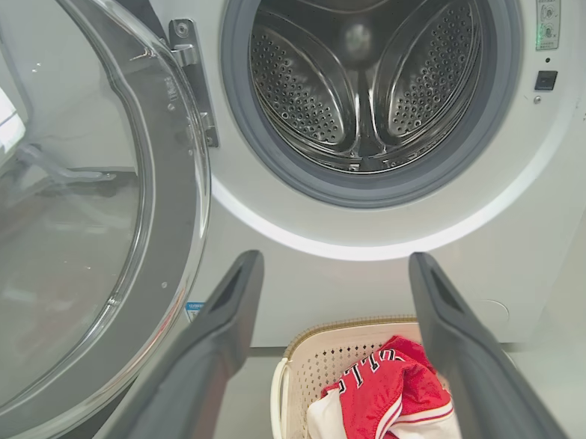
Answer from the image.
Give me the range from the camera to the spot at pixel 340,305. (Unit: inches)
Relative to the camera, the spot at pixel 340,305 sits at a depth of 22.2 inches.
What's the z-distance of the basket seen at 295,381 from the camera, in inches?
The basket seen at 295,381 appears at a camera distance of 19.3 inches.
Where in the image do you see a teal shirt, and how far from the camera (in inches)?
I can't spot any teal shirt.
